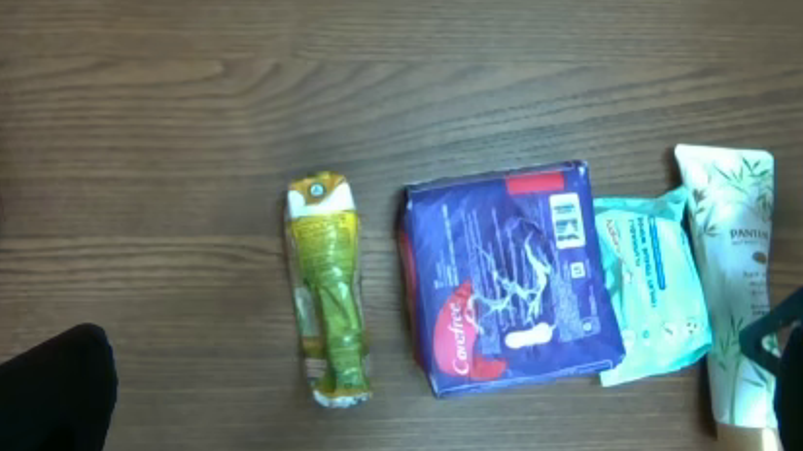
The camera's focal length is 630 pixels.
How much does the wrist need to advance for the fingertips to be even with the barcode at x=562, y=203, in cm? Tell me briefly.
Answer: Along the tool axis, the barcode at x=562, y=203 sits beyond the tool tip by 26.7cm.
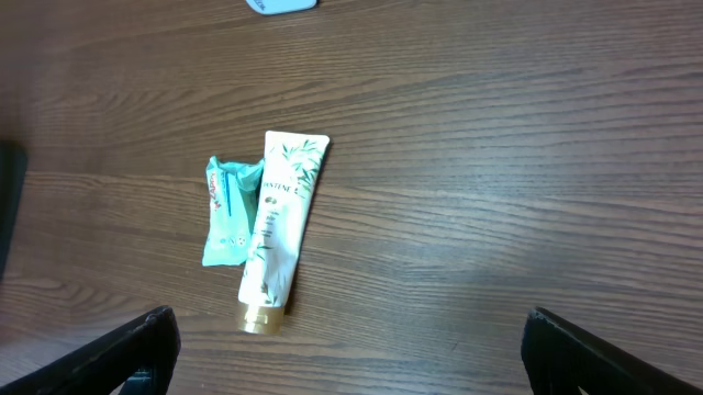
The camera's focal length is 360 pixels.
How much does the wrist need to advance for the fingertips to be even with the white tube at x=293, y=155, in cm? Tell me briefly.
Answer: Along the tool axis, the white tube at x=293, y=155 sits beyond the tool tip by 29.4cm.
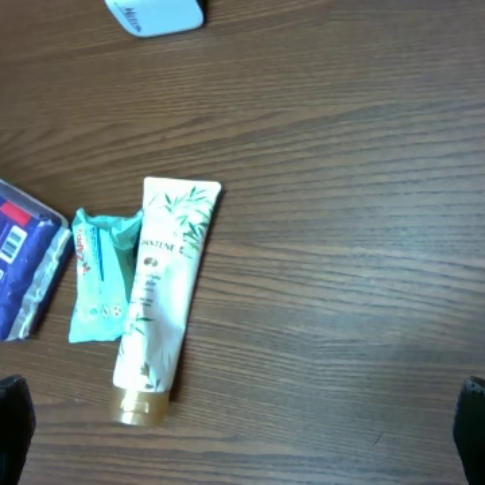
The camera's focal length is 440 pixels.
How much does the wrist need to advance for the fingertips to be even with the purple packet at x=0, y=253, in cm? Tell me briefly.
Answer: Along the tool axis, the purple packet at x=0, y=253 sits beyond the tool tip by 29.2cm.
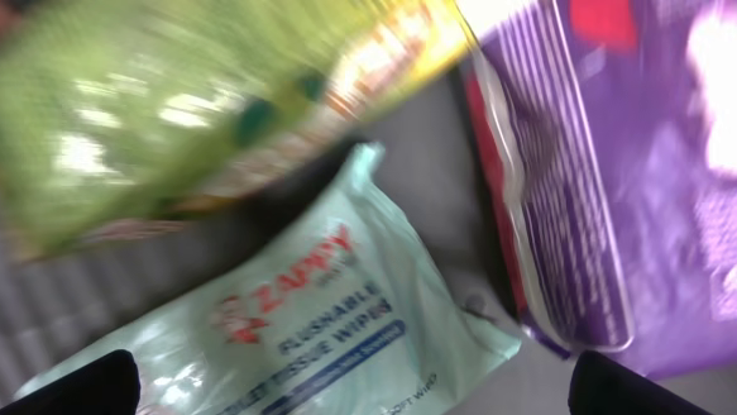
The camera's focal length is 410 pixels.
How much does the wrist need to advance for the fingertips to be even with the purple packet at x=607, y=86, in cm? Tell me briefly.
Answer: Along the tool axis, the purple packet at x=607, y=86 sits beyond the tool tip by 2.4cm.
